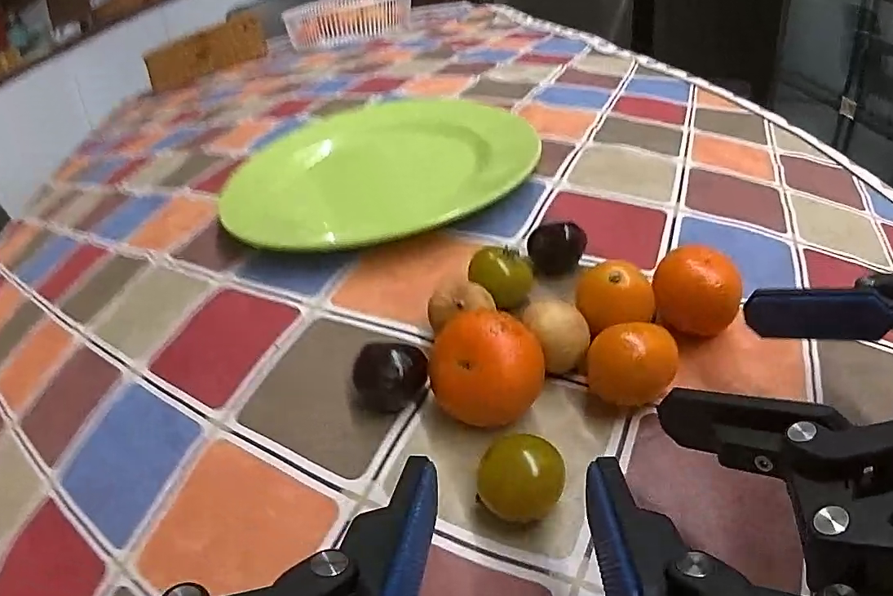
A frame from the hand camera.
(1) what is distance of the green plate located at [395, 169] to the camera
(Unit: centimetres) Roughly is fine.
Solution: 32
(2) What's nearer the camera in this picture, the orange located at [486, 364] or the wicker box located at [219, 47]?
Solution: orange
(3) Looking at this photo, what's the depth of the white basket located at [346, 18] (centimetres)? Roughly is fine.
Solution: 73
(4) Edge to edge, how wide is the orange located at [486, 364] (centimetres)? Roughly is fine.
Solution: 4
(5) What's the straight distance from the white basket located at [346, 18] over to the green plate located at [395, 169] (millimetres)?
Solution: 652
